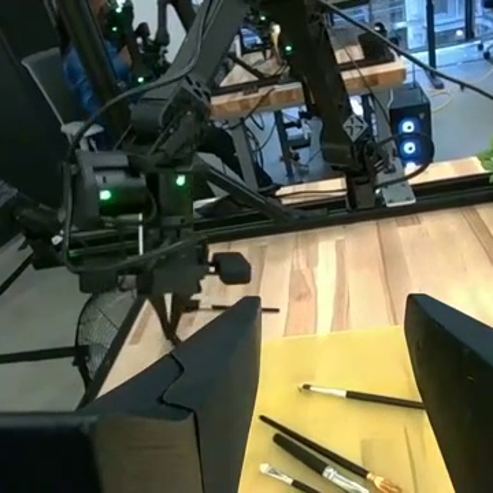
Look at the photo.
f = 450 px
[request] Please estimate the fingertips' distance from the thin dark-handled paintbrush seen at <325, 452>. Use inches. Digits only.
[reply] 14.2
